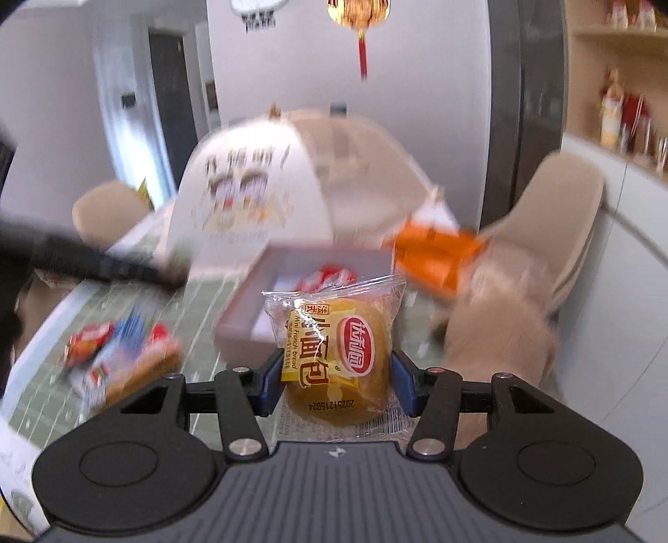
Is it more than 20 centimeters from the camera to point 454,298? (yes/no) Yes
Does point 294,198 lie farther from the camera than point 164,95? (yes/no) No
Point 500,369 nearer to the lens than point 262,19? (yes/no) Yes
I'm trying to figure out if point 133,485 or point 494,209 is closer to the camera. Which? Point 133,485
